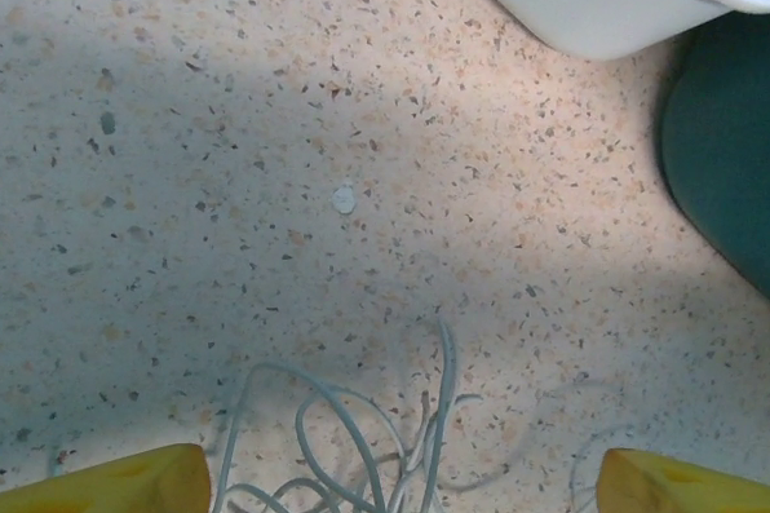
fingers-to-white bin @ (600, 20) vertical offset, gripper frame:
up 3.0 in
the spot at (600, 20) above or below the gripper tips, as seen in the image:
above
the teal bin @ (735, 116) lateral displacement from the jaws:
right 4.2 in
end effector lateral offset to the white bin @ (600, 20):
right 2.3 in
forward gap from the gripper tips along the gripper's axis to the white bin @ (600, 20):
4.1 in
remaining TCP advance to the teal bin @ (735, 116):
4.1 in
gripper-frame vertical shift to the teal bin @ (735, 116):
up 1.9 in
